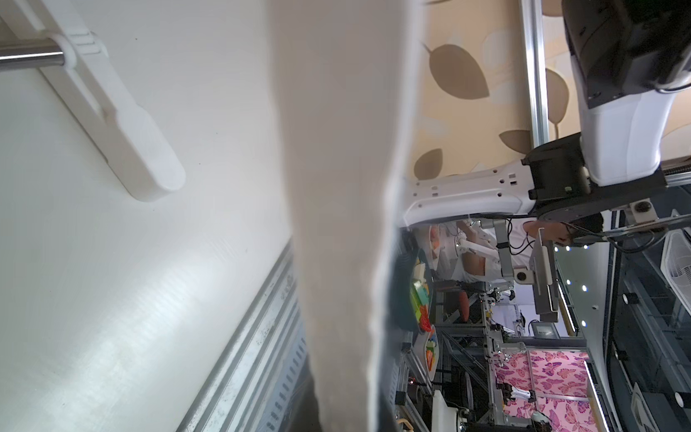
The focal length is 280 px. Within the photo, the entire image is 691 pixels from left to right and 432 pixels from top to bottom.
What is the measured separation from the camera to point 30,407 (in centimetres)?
18.5

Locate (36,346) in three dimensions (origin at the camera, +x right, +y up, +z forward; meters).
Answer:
(-0.215, -0.085, 0.193)

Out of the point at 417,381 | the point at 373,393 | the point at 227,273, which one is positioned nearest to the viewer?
the point at 373,393

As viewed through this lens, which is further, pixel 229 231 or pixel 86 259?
pixel 229 231

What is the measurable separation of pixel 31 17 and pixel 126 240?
165 mm

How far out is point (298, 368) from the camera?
41.0 cm

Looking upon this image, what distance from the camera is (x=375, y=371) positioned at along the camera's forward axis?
0.07m

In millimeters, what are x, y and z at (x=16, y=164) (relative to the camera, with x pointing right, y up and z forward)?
(-235, 35, 198)

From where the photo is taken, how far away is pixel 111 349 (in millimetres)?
228

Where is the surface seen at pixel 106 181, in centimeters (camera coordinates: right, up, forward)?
(-20.9, 2.8, 24.3)

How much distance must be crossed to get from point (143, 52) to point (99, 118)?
4.26 inches

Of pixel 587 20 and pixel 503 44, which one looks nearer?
pixel 587 20

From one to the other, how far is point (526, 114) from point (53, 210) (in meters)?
0.78

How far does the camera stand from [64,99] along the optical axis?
0.734 feet

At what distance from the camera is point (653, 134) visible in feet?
0.85

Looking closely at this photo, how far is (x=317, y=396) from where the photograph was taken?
7.2 centimetres

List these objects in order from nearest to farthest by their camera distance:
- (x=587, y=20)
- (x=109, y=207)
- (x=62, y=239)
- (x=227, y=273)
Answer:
(x=587, y=20), (x=62, y=239), (x=109, y=207), (x=227, y=273)

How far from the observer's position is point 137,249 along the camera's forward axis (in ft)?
0.84

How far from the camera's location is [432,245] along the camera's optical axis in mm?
1052

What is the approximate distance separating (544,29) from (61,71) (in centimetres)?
70.7

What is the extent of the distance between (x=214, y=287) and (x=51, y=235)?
0.478 feet

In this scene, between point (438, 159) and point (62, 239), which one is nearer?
point (62, 239)

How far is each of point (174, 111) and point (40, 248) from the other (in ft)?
0.56
